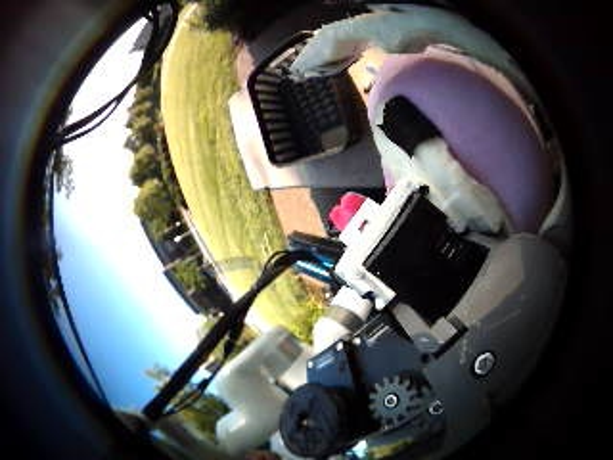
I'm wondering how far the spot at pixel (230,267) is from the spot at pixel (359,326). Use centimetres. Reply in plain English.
From the spot at pixel (359,326) to the spot at pixel (230,267) it is 216 cm.
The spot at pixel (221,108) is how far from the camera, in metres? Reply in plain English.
Seen from the camera, the spot at pixel (221,108) lies at a depth of 1.51 m.
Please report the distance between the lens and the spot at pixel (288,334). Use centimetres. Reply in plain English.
In camera coordinates, the spot at pixel (288,334) has a depth of 26 cm.
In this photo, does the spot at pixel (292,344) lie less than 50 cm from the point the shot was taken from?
Yes.
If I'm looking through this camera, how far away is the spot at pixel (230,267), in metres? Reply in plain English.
Measured from the camera, the spot at pixel (230,267) is 1.99 m away.
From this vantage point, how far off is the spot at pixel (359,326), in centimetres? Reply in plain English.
The depth of the spot at pixel (359,326) is 27 cm.
